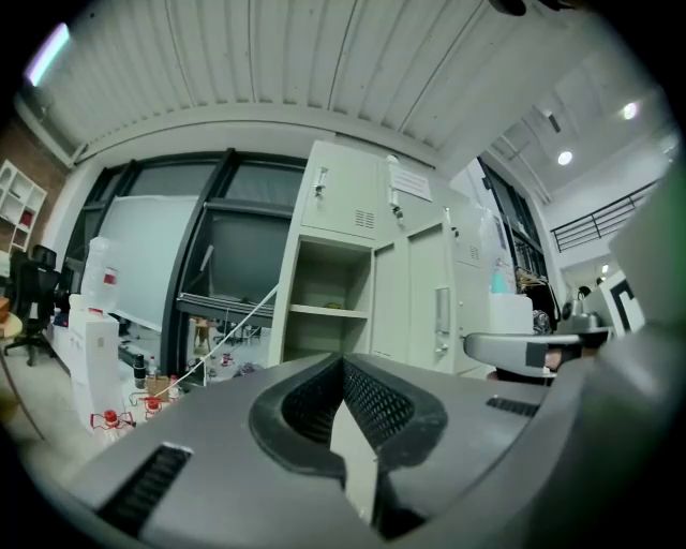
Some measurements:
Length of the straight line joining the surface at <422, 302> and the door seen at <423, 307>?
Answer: 1.0 cm.
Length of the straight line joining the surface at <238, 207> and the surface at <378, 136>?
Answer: 143.4 cm.
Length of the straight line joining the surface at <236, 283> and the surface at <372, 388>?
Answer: 146.1 cm.
